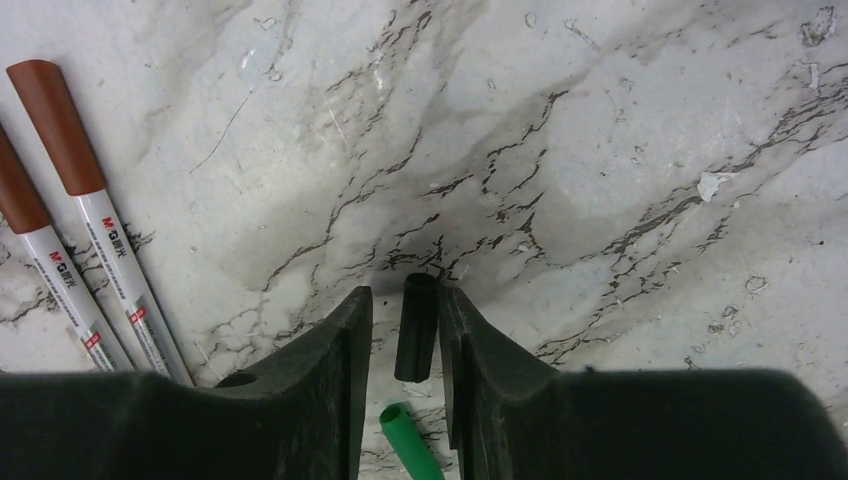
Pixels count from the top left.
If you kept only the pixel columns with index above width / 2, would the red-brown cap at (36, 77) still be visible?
No

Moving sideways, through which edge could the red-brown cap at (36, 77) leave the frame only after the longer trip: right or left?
Right

